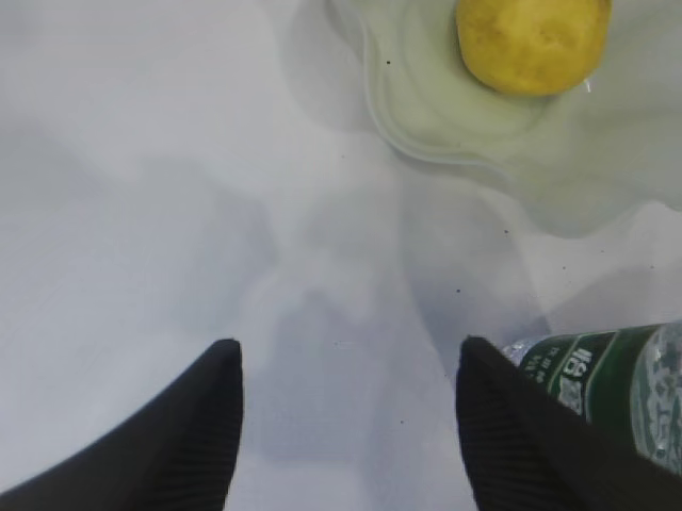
Based on this photo, does the bottle appear right of the end effector? Yep.
In this photo, which way must the bottle travel vertically to reach the yellow pear: up or down? Up.
Horizontal centring check: should the yellow pear move left or right, with the camera held still? Left.
